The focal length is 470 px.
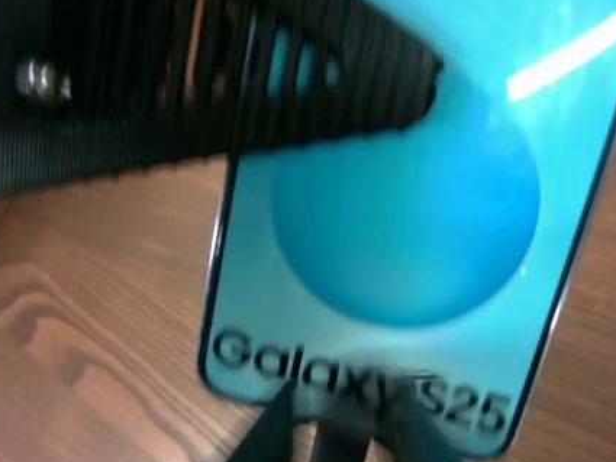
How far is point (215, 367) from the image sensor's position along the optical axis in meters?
0.10

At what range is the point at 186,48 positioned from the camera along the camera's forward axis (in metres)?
0.08

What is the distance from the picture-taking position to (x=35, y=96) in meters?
0.08

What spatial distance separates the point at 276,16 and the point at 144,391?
0.50m

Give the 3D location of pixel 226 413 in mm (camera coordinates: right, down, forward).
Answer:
(-75, 171, 448)

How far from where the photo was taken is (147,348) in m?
0.53

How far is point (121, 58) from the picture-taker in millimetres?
80

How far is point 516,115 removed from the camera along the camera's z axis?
3.23 inches

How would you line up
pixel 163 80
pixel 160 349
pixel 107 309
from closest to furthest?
1. pixel 163 80
2. pixel 160 349
3. pixel 107 309

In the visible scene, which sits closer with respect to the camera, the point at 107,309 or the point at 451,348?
the point at 451,348

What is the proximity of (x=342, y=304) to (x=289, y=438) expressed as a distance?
1.07 inches

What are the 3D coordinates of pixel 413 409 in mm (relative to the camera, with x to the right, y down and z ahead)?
(18, 30, 77)

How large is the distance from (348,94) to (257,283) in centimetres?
4.2

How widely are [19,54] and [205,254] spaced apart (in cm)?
46.3

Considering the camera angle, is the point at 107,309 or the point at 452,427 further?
the point at 107,309

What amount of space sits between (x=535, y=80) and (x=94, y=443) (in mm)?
576

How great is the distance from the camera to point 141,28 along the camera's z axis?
8.0 cm

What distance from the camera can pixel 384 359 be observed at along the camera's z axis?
0.311 feet

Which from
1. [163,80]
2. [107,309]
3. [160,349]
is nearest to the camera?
[163,80]

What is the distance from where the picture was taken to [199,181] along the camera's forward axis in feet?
1.90

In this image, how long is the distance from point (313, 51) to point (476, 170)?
3.7cm

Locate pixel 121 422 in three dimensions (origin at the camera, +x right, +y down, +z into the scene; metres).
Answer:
(-0.196, 0.202, 0.512)
